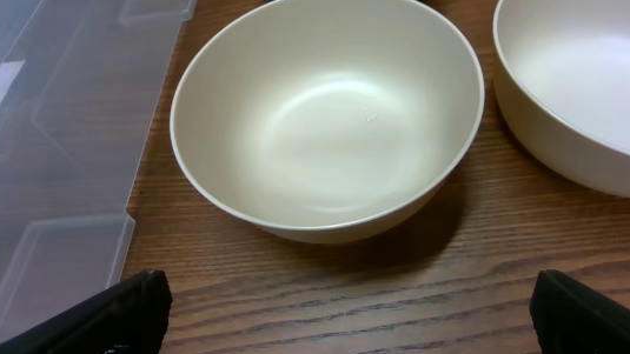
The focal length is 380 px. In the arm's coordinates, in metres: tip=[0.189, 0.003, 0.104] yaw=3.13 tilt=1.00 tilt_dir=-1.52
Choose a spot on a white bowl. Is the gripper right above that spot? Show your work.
White bowl: at (609, 26)
Spot straight below the gripper: (367, 344)
Error right in the image ≈ 0.178 m
Error up in the image ≈ 0.202 m
Image right, in the arm's axes = (cos(yaw), sin(yaw)) = (cos(3.13), sin(3.13)) = (-1.000, 0.012)
Image up, in the arm's axes = (-sin(yaw), cos(yaw)) = (-0.012, -1.000)
Move = error right × image right + error up × image up = 0.178 × (-1.000, 0.012) + 0.202 × (-0.012, -1.000) = (-0.180, -0.200) m
New position = tip + move = (0.189, 0.003) + (-0.180, -0.200) = (0.009, -0.197) m
Length of the move = √((-0.180)² + (-0.200)²) = 0.269 m
Lined up (within 0.02 m)? 0.269 ≥ 0.02, so no
